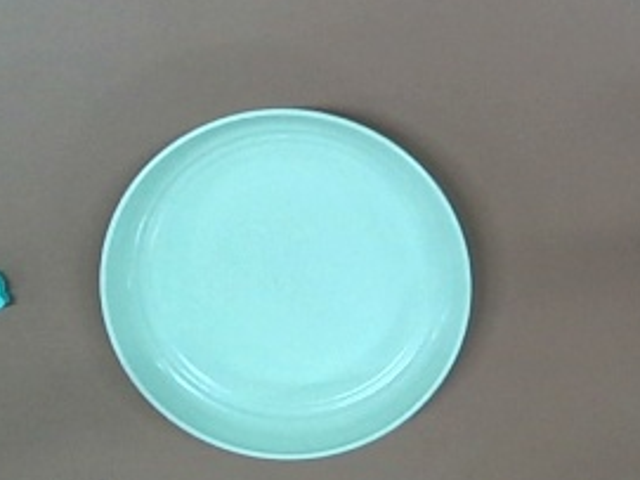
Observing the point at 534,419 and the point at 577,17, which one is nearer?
the point at 577,17

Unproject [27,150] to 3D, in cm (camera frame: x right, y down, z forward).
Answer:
(-15.7, -5.0, 51.9)

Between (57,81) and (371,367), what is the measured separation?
9.18 inches

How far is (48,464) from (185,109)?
229mm

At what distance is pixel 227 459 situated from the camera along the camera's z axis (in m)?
0.562

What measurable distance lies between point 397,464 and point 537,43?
0.855ft

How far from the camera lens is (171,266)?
1.724 feet

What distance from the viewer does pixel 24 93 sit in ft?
1.673

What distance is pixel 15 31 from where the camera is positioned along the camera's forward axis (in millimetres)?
501

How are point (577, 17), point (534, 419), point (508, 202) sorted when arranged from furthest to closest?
point (534, 419) → point (508, 202) → point (577, 17)

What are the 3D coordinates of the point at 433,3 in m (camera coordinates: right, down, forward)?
(0.060, -0.126, 0.476)

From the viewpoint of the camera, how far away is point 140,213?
50.6cm

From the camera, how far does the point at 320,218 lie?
1.681 ft

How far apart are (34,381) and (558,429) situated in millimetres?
306

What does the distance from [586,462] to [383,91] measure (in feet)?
0.834

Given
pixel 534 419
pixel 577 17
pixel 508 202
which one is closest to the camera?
pixel 577 17

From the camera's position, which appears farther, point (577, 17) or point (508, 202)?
point (508, 202)

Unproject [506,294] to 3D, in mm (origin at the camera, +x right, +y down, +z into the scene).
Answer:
(107, 31, 519)

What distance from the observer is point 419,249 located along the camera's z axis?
1.675 ft

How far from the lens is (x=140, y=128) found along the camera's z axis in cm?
51.0

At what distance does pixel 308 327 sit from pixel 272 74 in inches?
5.68

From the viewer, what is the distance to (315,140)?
49.6 cm
